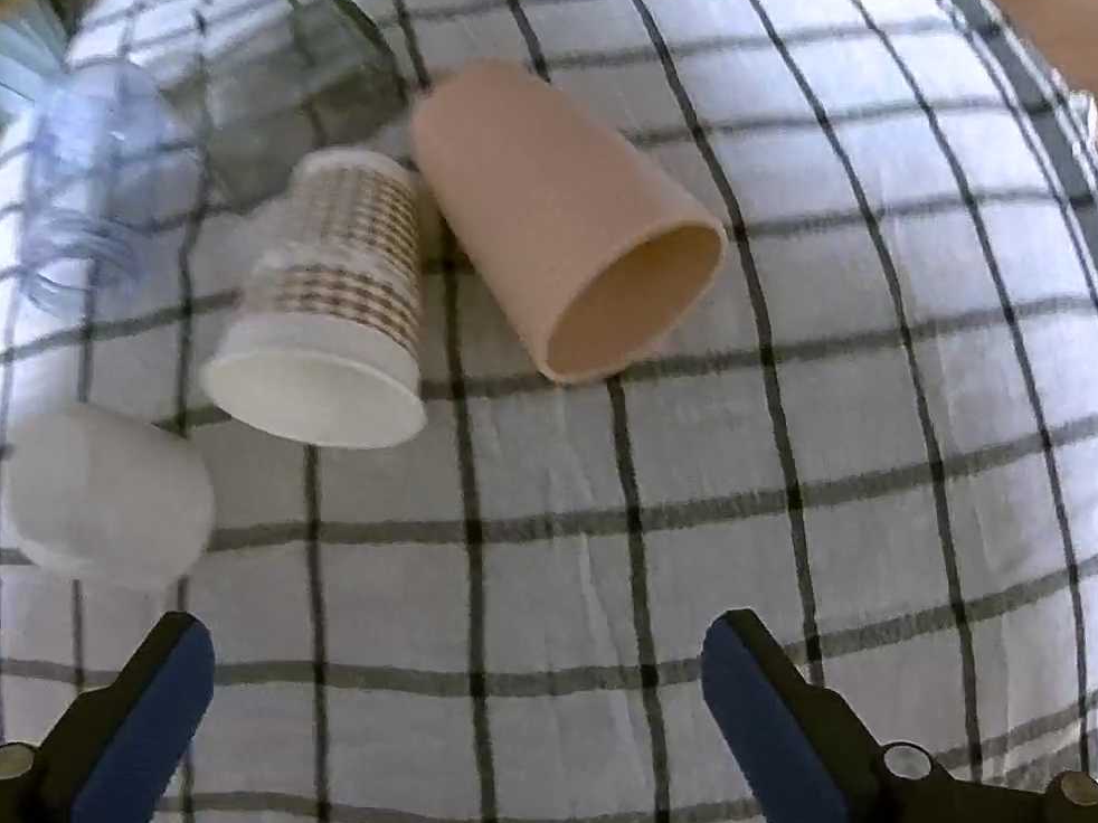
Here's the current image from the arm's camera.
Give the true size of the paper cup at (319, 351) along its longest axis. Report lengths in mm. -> I'd guess 107 mm.
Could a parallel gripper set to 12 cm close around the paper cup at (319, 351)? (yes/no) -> Yes
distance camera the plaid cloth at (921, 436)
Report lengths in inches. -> It's roughly 8.2 in from the lens.
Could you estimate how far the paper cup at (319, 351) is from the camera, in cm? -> It's about 19.2 cm away.
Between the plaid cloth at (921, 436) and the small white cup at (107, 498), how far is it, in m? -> Straight line: 0.287 m.
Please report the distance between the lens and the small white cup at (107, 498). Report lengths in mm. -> Depth: 212 mm.
